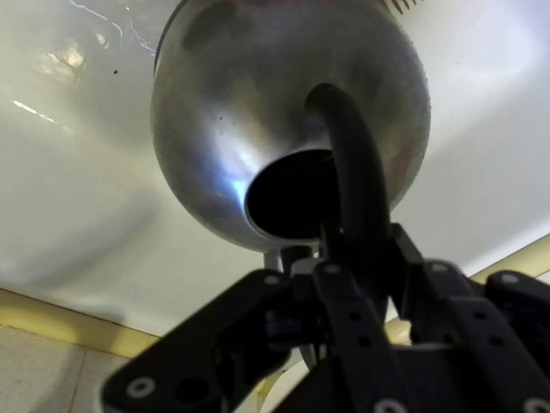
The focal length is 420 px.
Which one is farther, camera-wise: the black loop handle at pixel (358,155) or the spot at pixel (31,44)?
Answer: Probably the spot at pixel (31,44).
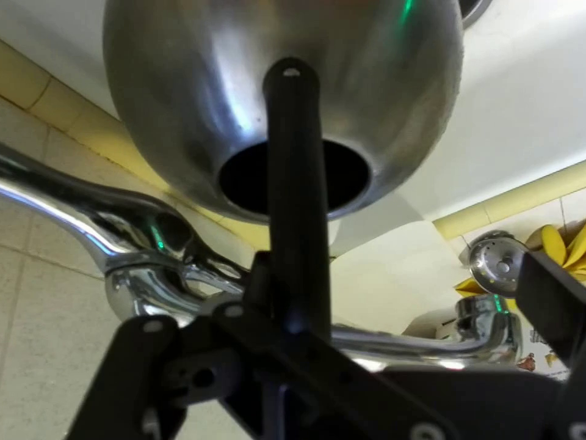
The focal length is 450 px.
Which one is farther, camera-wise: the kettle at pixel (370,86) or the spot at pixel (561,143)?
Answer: Probably the spot at pixel (561,143).
